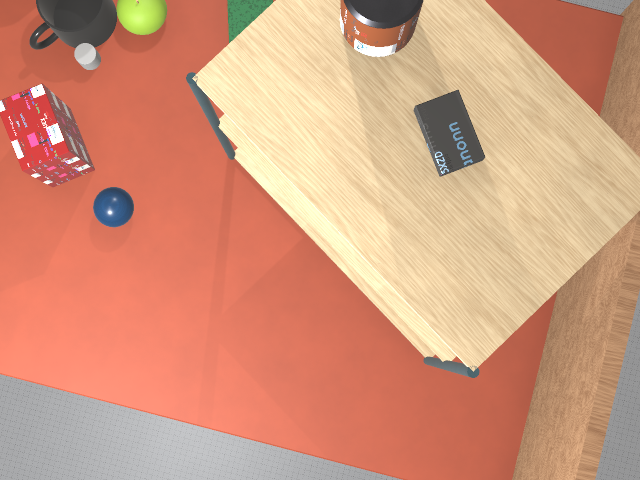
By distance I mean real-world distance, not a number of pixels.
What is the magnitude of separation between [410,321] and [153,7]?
568 millimetres

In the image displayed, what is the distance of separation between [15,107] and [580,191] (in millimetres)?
719

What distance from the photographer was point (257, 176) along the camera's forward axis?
5.093 ft

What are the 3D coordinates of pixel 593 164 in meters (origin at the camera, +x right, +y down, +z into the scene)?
(0.262, -0.072, 1.087)

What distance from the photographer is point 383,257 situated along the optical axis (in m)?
1.080

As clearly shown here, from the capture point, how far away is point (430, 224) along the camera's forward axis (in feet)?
3.553

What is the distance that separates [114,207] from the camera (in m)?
1.509

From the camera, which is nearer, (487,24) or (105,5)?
(487,24)

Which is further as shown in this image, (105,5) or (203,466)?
(203,466)

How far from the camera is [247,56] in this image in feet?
3.600

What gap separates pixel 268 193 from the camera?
1559mm

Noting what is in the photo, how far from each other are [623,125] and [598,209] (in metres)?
0.356

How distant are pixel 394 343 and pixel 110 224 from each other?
16.40 inches

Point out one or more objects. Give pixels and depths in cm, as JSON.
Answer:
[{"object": "ball", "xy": [113, 207], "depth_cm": 150.9}, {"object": "box", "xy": [45, 136], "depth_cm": 141.0}]

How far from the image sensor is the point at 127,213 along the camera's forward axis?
1.521m

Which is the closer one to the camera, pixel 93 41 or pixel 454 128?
pixel 454 128

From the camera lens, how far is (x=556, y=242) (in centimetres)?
108.1

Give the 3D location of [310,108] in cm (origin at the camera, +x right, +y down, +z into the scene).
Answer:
(-0.9, -12.7, 109.3)
